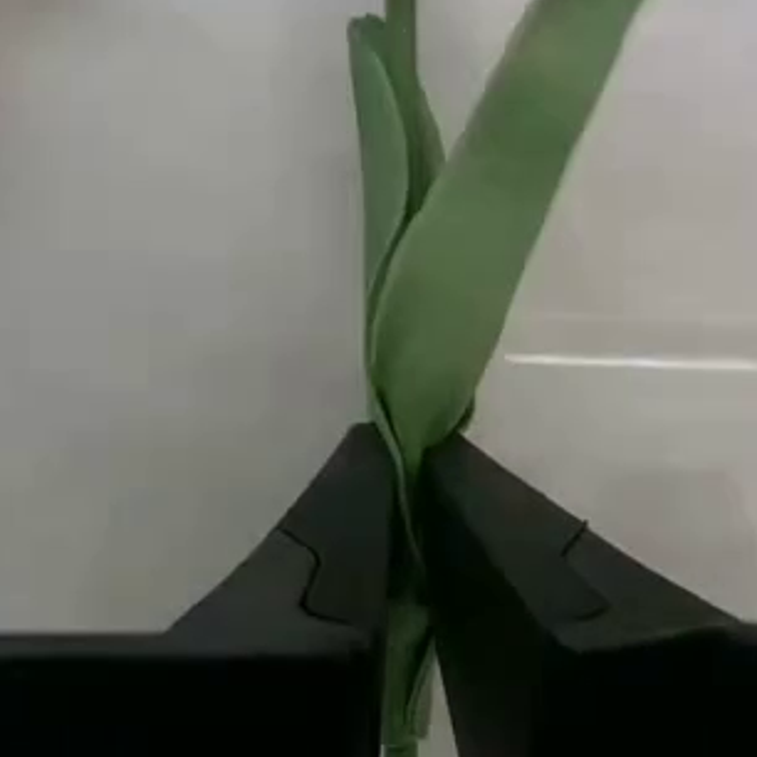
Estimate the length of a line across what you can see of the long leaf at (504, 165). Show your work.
Actual size ≈ 1.4 cm
Opposite edges: (455, 144), (555, 188)
Apparent size = sqrt((555 - 455)^2 + (188 - 144)^2) = 109 px
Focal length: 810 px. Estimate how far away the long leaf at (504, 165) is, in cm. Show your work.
Distance = focal length * actual size / apparent size = 810 * 1.4 / 109 = 10.4 cm
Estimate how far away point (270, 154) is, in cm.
15.2
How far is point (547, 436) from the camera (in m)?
0.143
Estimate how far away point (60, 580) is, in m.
0.145
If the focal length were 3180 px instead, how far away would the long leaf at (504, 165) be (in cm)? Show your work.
Distance = focal length * actual size / apparent size = 3180 * 1.4 / 109 = 40.8 cm
